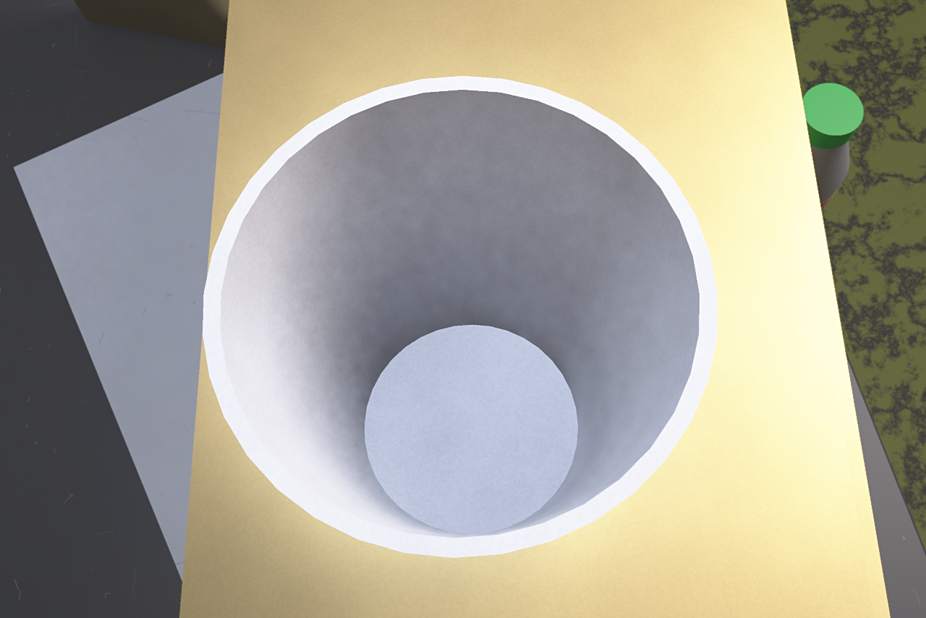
Between the surface at [360, 234] and the surface at [257, 561], how much farther out is the latter?
=> Depth difference is 3.6 centimeters.
I need to know: is the cup seen at [460, 316] over 20 centimeters from the camera? Write 1 for yes and 0 for no.
=> 1
The surface at [465, 498] nearer to the lens than the surface at [252, 161]? Write 1 for yes and 0 for no.
=> 1
Which is nearer in depth, the surface at [702, 539] or the surface at [305, 64]?
=> Looks like the surface at [702, 539].
How much distance separates the camera from the surface at [767, 485]?
=> Close to 24.9 centimeters.
If you measured straight from the surface at [305, 64] to the cup seen at [460, 316] with a ruler, what would you get?
=> I get 10.0 centimeters.
